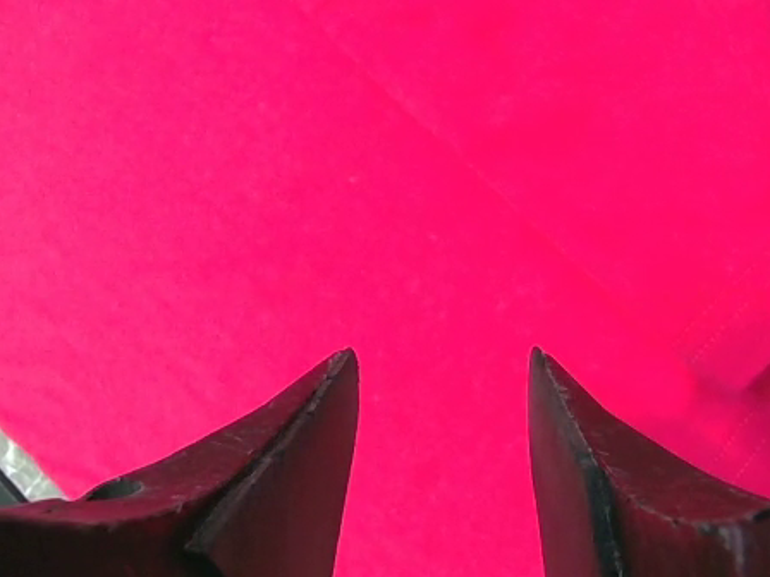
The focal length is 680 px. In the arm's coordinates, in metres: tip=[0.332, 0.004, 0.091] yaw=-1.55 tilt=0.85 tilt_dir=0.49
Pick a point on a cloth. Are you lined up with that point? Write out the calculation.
Cloth: at (238, 126)
Going straight down, the gripper lands at: (560, 311)
Error right in the picture ≈ -0.137 m
Error up in the picture ≈ 0.063 m
Picture right, in the arm's axes = (cos(yaw), sin(yaw)) = (cos(-1.55), sin(-1.55)) = (0.021, -1.000)
Picture up, in the arm's axes = (-sin(yaw), cos(yaw)) = (1.000, 0.021)
Move = error right · picture right + error up · picture up = -0.137 · (0.021, -1.000) + 0.063 · (1.000, 0.021) = (0.060, 0.138) m
Goal = tip + move = (0.332, 0.004) + (0.060, 0.138) = (0.392, 0.142) m
Length of the move = √(0.060² + 0.138²) = 0.150 m
Lined up (within 0.02 m)? 0.150 ≥ 0.02, so no
